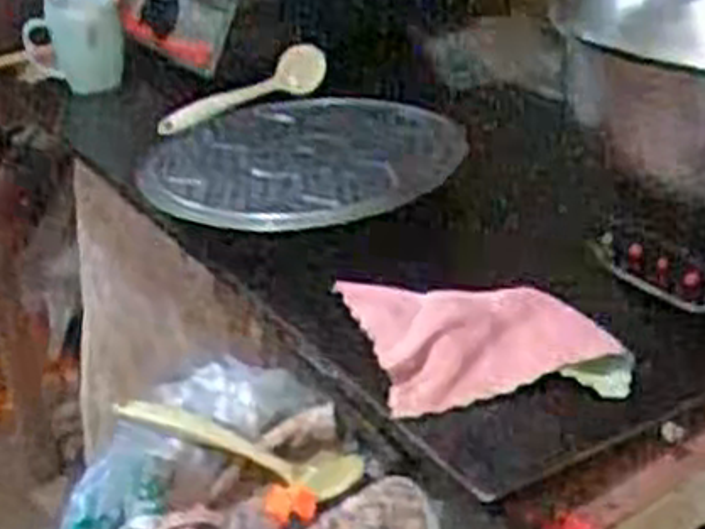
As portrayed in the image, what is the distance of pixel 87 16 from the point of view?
1509mm

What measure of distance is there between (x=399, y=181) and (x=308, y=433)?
0.832 feet

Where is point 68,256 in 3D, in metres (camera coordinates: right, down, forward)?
(-0.436, -0.012, 1.969)

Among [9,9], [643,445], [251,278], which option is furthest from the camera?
[9,9]

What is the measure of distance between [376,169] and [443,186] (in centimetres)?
8.2

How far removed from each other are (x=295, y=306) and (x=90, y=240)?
30.44 inches

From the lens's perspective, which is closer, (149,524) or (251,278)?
(149,524)

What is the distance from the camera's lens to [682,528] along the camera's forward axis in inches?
34.04

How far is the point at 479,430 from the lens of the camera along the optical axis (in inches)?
35.25

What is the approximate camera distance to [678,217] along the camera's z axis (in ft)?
3.185

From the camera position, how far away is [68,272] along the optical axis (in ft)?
6.486

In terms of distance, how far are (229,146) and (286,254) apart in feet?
0.647

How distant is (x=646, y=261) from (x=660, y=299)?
32 mm

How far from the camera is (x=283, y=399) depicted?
102.4 centimetres

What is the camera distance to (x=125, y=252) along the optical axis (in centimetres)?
168.3

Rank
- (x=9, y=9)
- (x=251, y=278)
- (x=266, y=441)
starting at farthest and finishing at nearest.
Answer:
1. (x=9, y=9)
2. (x=251, y=278)
3. (x=266, y=441)

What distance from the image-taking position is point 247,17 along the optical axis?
62.04 inches

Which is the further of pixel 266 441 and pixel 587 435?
pixel 266 441

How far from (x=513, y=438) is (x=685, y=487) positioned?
0.121m

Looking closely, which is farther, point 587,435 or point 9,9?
point 9,9

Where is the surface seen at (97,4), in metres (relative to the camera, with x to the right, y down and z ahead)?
(-0.293, -0.298, 1.491)

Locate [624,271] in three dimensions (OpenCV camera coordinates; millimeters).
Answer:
(213, 6, 1010)

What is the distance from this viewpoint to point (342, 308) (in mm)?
1036
